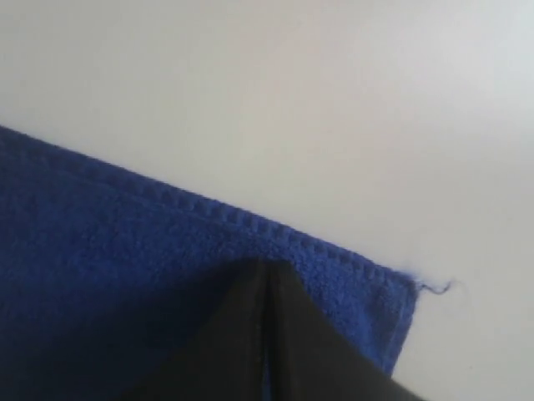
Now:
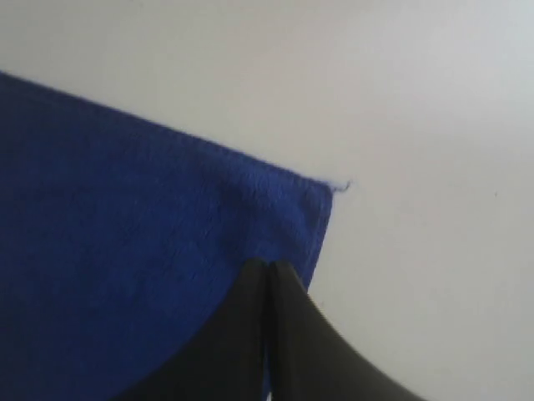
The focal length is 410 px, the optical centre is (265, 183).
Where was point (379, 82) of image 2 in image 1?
[503, 123]
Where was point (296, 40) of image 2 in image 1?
[387, 51]
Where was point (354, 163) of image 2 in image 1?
[453, 246]
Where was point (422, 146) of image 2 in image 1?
out of view
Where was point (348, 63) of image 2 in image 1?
[461, 93]
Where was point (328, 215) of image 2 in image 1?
[409, 324]
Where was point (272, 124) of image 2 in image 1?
[337, 184]
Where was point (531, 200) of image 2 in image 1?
out of view
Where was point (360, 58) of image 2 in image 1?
[481, 84]
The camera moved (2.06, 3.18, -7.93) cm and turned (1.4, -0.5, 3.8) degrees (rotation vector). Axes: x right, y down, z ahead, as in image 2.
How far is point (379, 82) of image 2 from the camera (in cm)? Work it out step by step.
Same point in image 1: (503, 123)
Lens distortion: small
Without the rotation = (503, 123) rotated by (-1.4, 0.5, -3.8) degrees = (503, 117)
Disparity in x = 503 - 379 = 124 px
Pixels from centre = 503 - 265 = 238 px
Depth = (focal length * move right - pixels from centre * move ahead) / disparity = (410 * 2.06 - 238 * (-7.93)) / 124 = (844.6 - (-1887.34)) / 124 = 2731.94 / 124 = 22.0 cm
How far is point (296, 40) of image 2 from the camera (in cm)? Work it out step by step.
Same point in image 1: (387, 51)
Lens distortion: small
Without the rotation = (387, 51) rotated by (-1.4, 0.5, -3.8) degrees = (381, 54)
Disparity in x = 381 - 296 = 85 px
Pixels from centre = 381 - 265 = 116 px
Depth = (focal length * move right - pixels from centre * move ahead) / disparity = (410 * 2.06 - 116 * (-7.93)) / 85 = (844.6 - (-919.88)) / 85 = 1764.48 / 85 = 20.8 cm
